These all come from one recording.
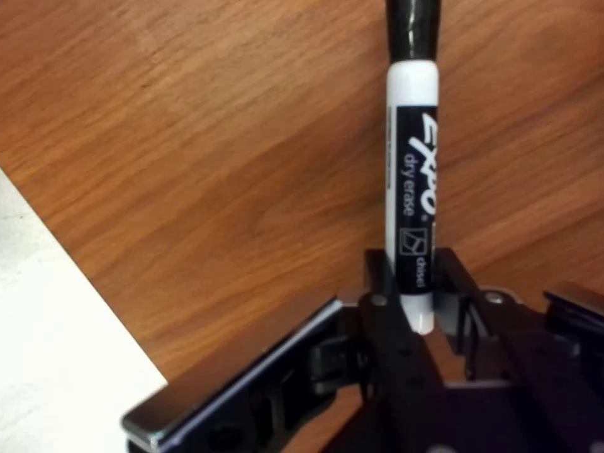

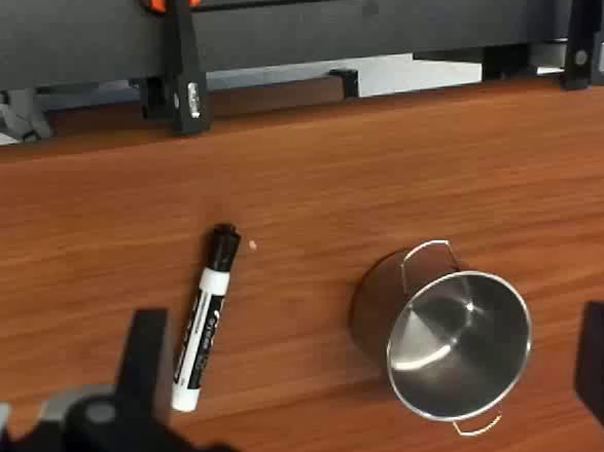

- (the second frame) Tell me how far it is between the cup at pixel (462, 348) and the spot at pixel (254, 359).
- Roughly 14.9 centimetres.
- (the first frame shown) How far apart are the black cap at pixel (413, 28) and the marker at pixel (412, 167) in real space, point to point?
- Roughly 4.1 centimetres.
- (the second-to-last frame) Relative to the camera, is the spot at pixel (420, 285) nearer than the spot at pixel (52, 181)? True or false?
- True.
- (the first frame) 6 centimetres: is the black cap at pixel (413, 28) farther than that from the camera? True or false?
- True.
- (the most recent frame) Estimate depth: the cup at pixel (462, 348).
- Roughly 53.7 centimetres.
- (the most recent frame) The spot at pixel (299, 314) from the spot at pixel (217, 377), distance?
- Roughly 6.9 centimetres.
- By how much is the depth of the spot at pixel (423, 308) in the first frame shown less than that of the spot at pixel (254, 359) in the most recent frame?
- 34.7 centimetres.
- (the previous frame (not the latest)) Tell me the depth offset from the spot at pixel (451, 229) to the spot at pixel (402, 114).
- Roughly -5.8 centimetres.
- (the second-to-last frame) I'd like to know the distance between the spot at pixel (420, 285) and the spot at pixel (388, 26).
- Roughly 8.3 centimetres.
